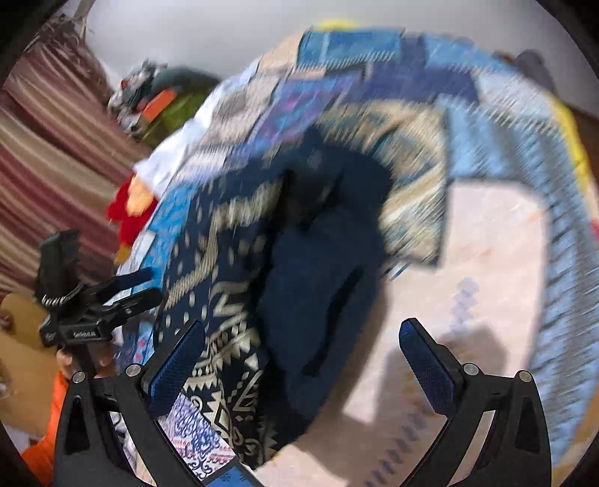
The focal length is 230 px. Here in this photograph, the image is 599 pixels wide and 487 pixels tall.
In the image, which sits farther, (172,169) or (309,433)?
(172,169)

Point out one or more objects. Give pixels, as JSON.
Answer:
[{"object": "striped curtain", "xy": [49, 157]}]

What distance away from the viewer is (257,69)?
18.91 inches

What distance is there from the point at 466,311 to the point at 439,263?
4.1cm

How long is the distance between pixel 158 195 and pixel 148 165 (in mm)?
134

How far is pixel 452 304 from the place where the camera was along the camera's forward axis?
0.433 ft

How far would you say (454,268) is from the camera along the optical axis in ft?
0.458

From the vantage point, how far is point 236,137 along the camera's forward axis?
0.424 m

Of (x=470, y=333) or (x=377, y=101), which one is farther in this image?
(x=377, y=101)

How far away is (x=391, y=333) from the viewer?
0.484 ft

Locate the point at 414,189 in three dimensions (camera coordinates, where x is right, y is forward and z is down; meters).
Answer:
(0.097, 0.174, -0.054)

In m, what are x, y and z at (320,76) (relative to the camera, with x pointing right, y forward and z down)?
(0.041, 0.397, -0.388)

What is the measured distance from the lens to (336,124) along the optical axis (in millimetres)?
233

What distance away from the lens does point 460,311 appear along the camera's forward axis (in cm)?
12.7

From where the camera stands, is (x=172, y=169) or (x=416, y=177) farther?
(x=172, y=169)

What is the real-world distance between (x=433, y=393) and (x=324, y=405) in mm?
105

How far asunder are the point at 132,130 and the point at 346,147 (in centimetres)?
179.0

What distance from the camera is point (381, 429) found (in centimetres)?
11.6
